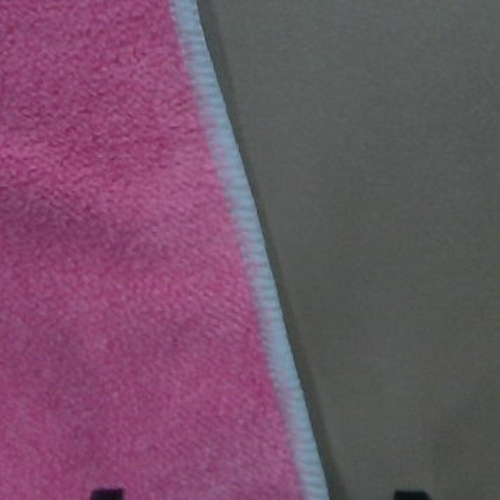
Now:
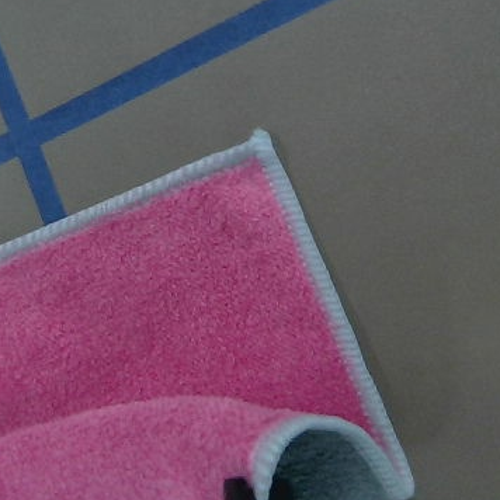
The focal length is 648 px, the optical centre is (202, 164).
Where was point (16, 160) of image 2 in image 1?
out of view
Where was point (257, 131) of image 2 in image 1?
out of view
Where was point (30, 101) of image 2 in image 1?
out of view
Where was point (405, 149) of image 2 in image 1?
out of view
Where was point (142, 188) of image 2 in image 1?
out of view
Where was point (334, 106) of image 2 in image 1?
out of view
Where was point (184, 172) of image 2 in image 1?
out of view
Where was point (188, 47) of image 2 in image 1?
out of view
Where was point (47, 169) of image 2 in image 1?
out of view
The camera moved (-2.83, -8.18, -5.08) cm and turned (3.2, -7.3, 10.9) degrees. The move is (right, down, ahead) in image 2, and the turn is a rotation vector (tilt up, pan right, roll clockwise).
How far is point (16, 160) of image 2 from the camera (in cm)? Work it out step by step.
Same point in image 1: out of view, so can't triangulate
Depth by eye ≈ 24.7 cm
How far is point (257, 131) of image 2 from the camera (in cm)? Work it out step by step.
Same point in image 1: out of view, so can't triangulate
Depth by eye ≈ 21.9 cm
